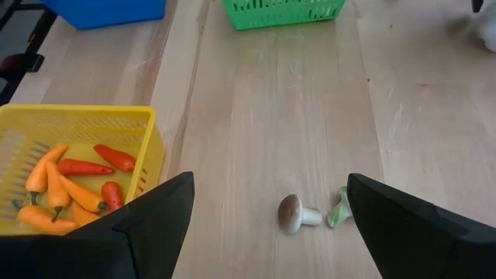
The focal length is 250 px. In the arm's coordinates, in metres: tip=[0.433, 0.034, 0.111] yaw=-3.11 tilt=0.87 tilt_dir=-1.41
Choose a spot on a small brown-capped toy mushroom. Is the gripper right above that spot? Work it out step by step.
Small brown-capped toy mushroom: at (297, 214)
Spot straight below the gripper: (280, 225)
Error right in the picture: about 0.014 m
Error up in the picture: about 0.006 m
Picture right, in the arm's axes = (cos(yaw), sin(yaw)) = (cos(-3.11), sin(-3.11)) = (-1.000, -0.032)
Picture up, in the arm's axes = (-sin(yaw), cos(yaw)) = (0.032, -1.000)
Move = error right * picture right + error up * picture up = 0.014 * (-1.000, -0.032) + 0.006 * (0.032, -1.000) = (-0.014, -0.006) m
Target = tip + move = (0.433, 0.034) + (-0.014, -0.006) = (0.419, 0.028) m
Distance to move = sqrt((-0.014)^2 + (-0.006)^2) = 0.015 m
Lined up (within 0.02 m)? 0.015 < 0.02, so yes
